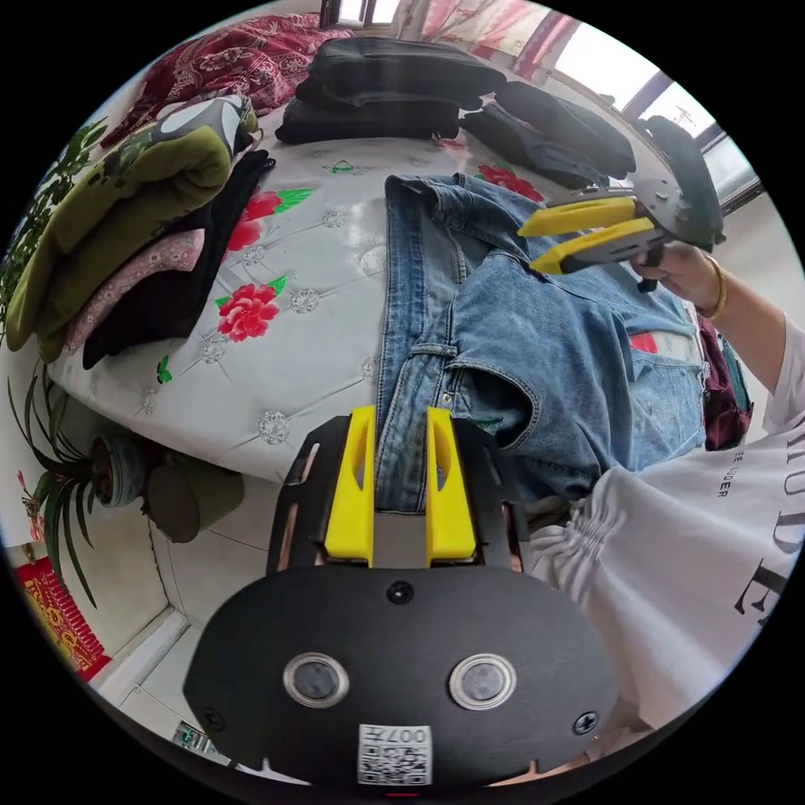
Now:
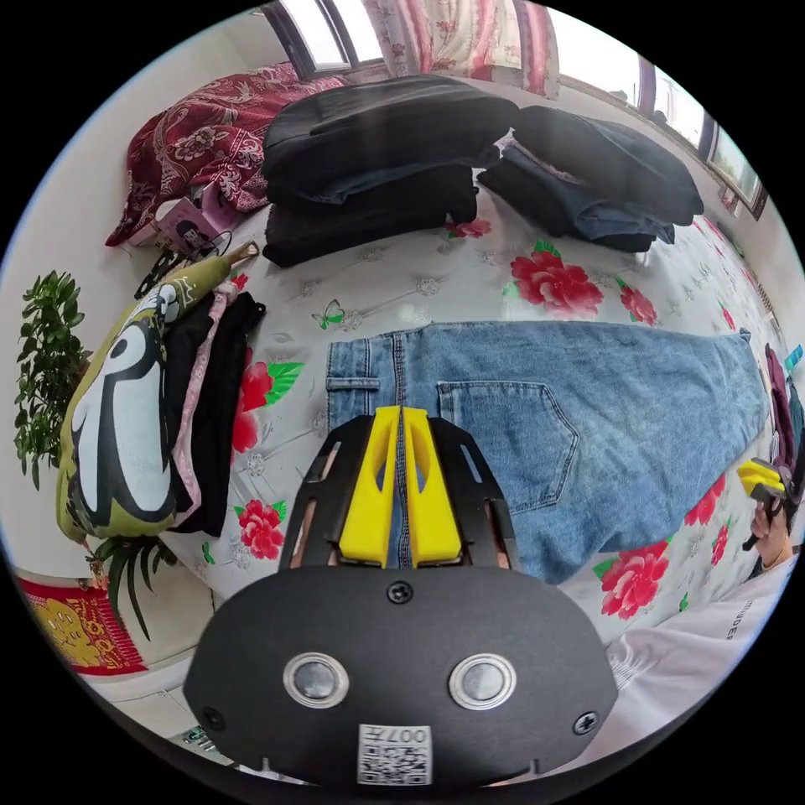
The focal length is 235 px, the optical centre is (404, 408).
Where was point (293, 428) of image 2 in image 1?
[302, 223]
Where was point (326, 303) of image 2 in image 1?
[335, 161]
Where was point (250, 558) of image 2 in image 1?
[227, 345]
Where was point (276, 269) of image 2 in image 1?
[283, 145]
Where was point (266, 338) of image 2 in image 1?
[276, 178]
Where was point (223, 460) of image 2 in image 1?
[217, 255]
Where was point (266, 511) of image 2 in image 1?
[260, 289]
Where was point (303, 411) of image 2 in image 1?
[314, 213]
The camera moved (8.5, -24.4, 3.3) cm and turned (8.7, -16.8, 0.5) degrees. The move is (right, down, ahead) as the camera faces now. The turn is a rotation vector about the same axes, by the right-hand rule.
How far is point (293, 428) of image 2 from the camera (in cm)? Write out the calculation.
Match in image 1: (302, 223)
Lens distortion: too large to triangulate
Estimated depth ≈ 29.0 cm
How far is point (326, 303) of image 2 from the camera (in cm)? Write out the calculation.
Match in image 1: (335, 161)
Lens distortion: too large to triangulate
Estimated depth ≈ 33.6 cm
